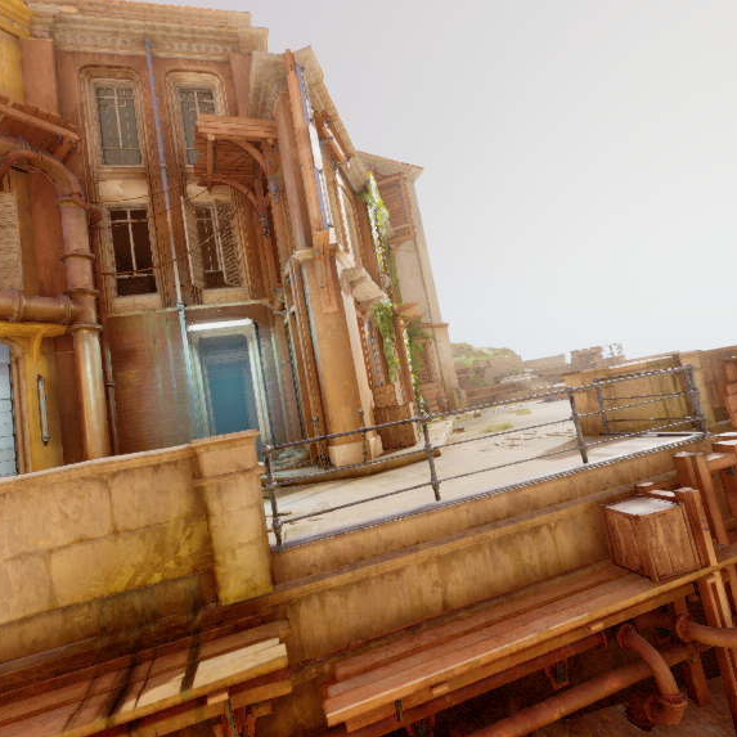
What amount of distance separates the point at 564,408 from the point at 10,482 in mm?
14779

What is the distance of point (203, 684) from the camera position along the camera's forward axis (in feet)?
9.76

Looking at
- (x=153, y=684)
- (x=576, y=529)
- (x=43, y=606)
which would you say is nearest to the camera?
(x=153, y=684)

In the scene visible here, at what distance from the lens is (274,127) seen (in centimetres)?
985

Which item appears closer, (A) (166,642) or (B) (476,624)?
(A) (166,642)

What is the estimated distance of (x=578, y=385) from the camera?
25.0ft

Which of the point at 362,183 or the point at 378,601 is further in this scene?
the point at 362,183

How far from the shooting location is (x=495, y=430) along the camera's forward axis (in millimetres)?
10737

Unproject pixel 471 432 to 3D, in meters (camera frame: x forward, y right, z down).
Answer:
(11.66, 2.88, 1.78)

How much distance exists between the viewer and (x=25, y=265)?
9904 mm

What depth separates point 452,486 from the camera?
5.45m

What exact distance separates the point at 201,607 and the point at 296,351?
603 cm

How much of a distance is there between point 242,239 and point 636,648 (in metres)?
11.9

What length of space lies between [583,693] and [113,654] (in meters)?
4.35

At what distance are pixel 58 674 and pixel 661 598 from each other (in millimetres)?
5826

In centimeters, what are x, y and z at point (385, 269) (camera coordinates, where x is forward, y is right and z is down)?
(1454, 58, -354)

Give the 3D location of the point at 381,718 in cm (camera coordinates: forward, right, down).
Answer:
(361, 11, 300)

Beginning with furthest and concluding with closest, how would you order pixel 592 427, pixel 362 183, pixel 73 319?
pixel 362 183 → pixel 73 319 → pixel 592 427

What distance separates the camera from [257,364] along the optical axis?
11.5 meters

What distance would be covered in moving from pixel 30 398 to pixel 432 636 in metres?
10.2

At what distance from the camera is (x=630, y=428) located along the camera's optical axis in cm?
774

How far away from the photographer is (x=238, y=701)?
11.0ft

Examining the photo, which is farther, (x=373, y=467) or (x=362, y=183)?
(x=362, y=183)
